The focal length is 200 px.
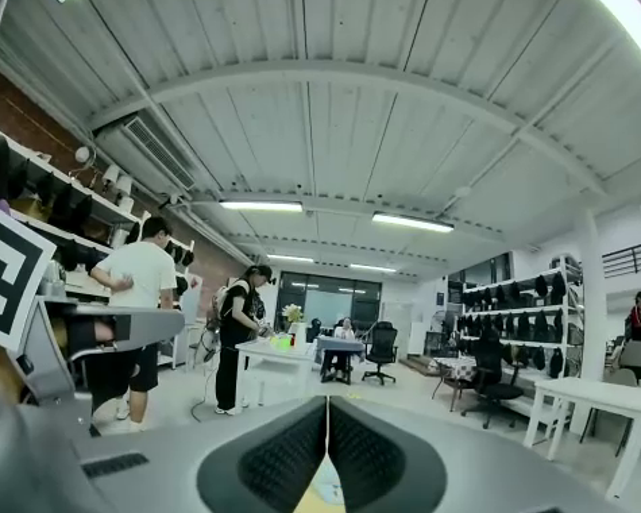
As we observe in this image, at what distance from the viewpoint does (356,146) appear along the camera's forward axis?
84.20 inches

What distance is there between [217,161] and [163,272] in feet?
6.361

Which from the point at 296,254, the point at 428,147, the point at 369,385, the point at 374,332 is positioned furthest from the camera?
the point at 296,254

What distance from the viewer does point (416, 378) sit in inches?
135.00

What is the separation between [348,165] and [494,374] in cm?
314.5

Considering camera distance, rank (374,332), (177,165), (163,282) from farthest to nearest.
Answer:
1. (374,332)
2. (177,165)
3. (163,282)

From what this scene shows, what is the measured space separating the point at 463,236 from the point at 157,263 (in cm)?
438.3

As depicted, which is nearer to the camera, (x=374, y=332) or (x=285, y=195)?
(x=285, y=195)

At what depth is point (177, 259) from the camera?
262.7 cm

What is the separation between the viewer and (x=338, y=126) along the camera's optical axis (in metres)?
1.921

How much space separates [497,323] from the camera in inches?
88.97

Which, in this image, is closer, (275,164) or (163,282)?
(163,282)

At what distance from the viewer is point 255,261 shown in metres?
5.366

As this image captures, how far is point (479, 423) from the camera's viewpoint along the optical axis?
58.08 inches

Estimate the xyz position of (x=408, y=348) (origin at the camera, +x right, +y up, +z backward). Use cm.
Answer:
(240.6, -245.6, -487.9)

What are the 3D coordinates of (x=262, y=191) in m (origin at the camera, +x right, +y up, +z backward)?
(-0.904, 1.042, -3.172)

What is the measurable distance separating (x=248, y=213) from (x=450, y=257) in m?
4.539

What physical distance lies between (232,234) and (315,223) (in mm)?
2293

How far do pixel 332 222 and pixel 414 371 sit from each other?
3.820m

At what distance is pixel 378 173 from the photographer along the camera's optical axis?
8.131 feet

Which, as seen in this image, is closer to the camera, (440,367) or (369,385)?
(440,367)

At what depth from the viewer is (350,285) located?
5.244 m

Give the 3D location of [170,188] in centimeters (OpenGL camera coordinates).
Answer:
(-215.8, 106.5, -262.4)
